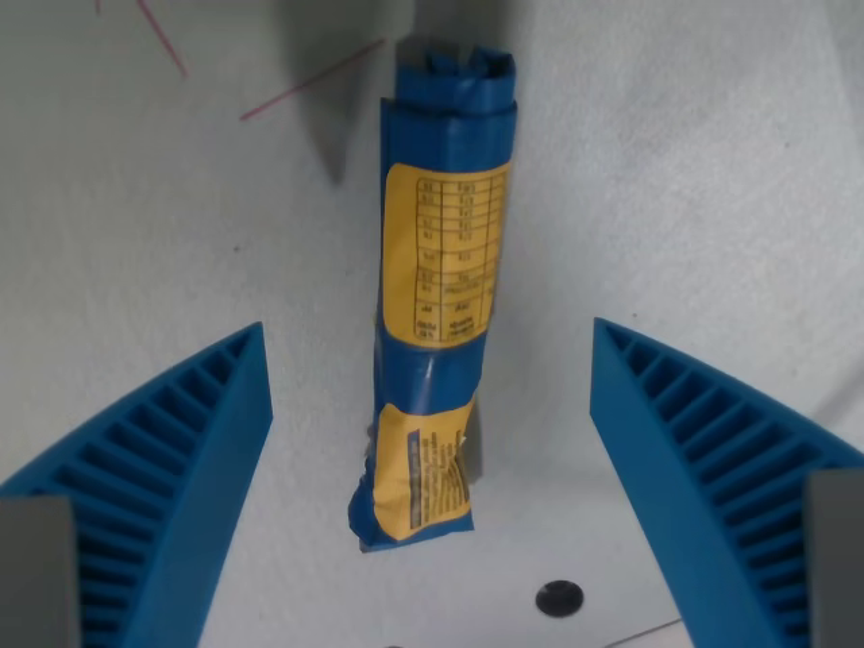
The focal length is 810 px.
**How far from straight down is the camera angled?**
26°.

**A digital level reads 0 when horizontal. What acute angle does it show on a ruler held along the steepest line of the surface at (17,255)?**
0°.

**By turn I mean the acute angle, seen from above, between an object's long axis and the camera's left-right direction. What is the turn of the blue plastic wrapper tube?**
87°.

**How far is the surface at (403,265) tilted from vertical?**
56°.

